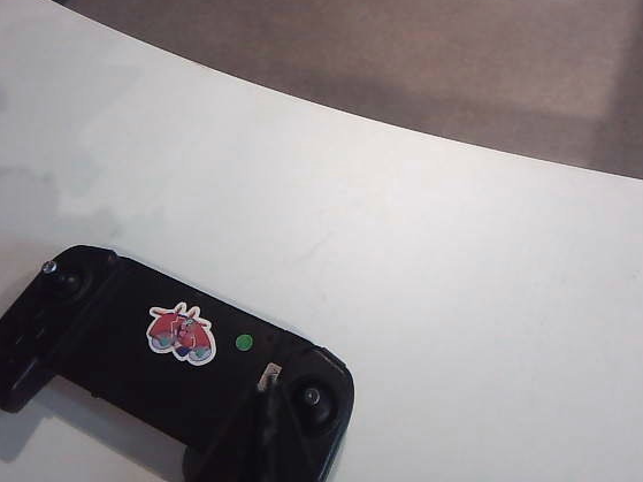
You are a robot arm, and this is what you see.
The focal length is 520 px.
Am I right that the red sticker at (x=181, y=334) is wider than 0.025 m? yes
